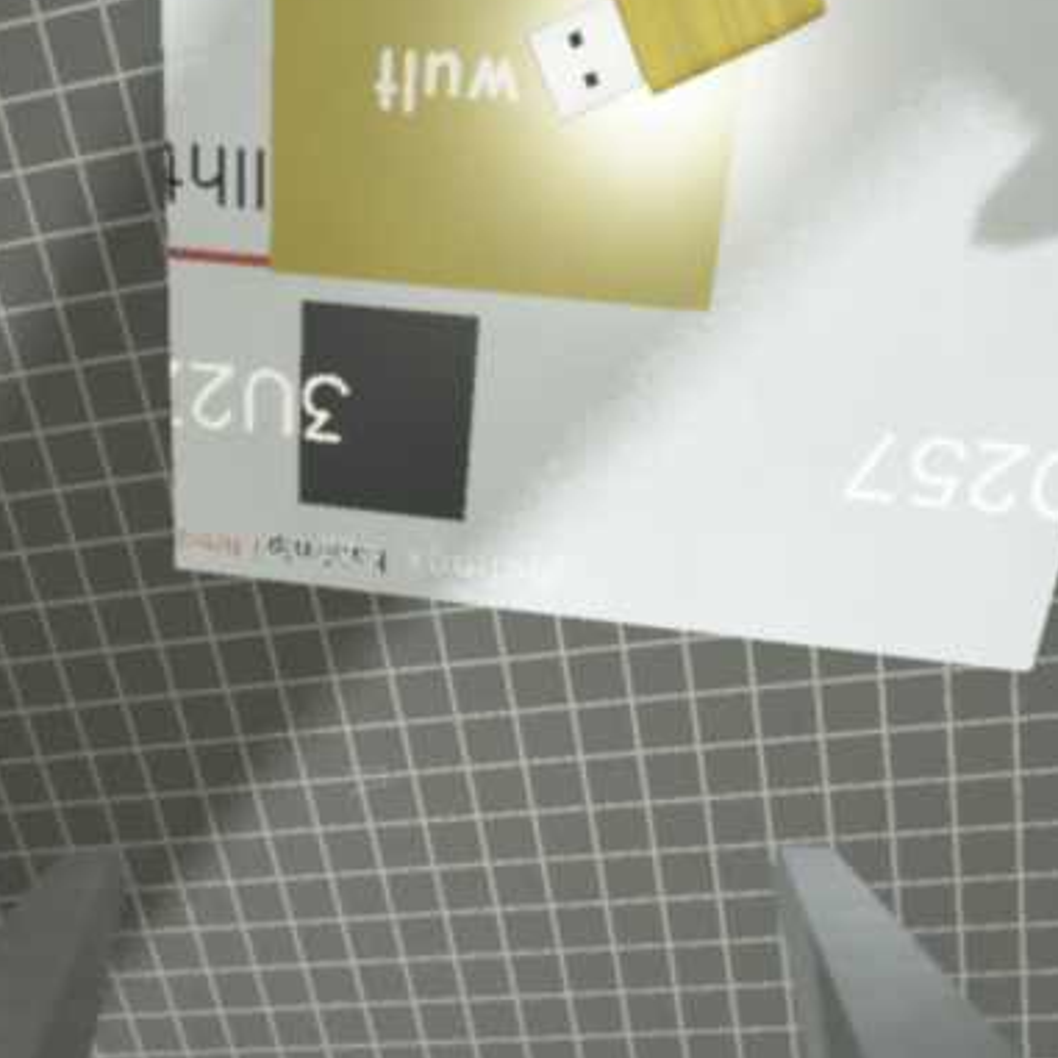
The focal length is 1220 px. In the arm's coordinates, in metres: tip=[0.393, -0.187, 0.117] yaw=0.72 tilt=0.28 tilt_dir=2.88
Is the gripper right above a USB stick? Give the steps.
USB stick: at (681, 12)
Spot straight below the gripper: (526, 566)
Error right in the picture ≈ 0.019 m
Error up in the picture ≈ 0.079 m
Picture right, in the arm's axes = (cos(yaw), sin(yaw)) = (cos(0.72), sin(0.72)) = (0.752, 0.659)
Picture up, in the arm's axes = (-sin(yaw), cos(yaw)) = (-0.659, 0.752)
Move = error right * picture right + error up * picture up = 0.019 * (0.752, 0.659) + 0.079 * (-0.659, 0.752) = (-0.038, 0.072) m
Goal = tip + move = (0.393, -0.187) + (-0.038, 0.072) = (0.355, -0.115) m
Distance to move = sqrt((-0.038)^2 + 0.072^2) = 0.081 m
Lined up (within 0.02 m)? 0.081 >= 0.02, so no
